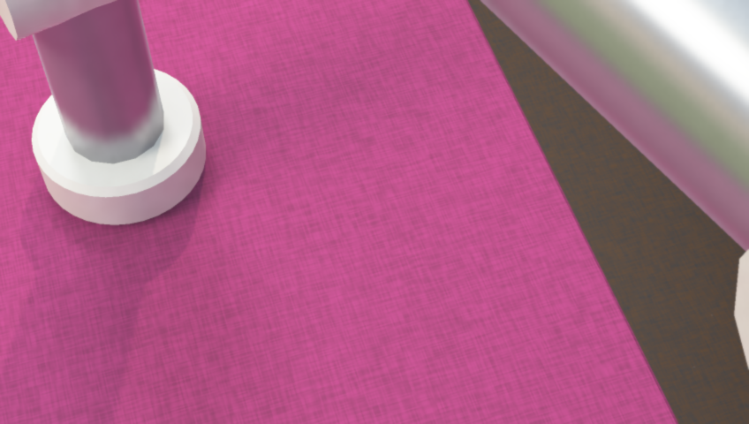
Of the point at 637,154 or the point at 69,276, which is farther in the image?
the point at 637,154

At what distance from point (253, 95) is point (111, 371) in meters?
0.199

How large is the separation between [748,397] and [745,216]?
4.611 ft

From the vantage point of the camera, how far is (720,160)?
0.825 ft

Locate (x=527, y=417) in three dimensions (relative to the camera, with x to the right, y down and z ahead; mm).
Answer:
(79, 106, 669)

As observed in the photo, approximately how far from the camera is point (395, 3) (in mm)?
836

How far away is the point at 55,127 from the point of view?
736mm

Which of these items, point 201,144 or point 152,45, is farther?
point 152,45

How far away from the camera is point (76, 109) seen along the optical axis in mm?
685

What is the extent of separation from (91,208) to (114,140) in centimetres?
4.5

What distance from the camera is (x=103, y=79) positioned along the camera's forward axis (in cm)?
66.5

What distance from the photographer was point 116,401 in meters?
0.677

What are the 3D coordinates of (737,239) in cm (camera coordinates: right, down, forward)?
(7.3, 0.6, 26.3)

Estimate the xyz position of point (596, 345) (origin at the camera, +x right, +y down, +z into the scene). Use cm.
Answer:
(11.8, 7.1, 69.2)

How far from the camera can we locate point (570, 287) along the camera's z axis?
2.339ft

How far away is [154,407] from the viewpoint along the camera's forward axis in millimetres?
675

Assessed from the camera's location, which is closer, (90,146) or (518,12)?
(518,12)

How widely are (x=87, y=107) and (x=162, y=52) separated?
0.462 feet

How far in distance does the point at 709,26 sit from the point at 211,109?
564mm

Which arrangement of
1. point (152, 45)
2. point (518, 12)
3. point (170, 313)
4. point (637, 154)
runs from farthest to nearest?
point (637, 154)
point (152, 45)
point (170, 313)
point (518, 12)

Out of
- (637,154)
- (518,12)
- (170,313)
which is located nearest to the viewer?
(518,12)

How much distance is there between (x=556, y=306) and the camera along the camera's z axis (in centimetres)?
70.6

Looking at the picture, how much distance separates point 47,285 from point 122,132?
0.096m
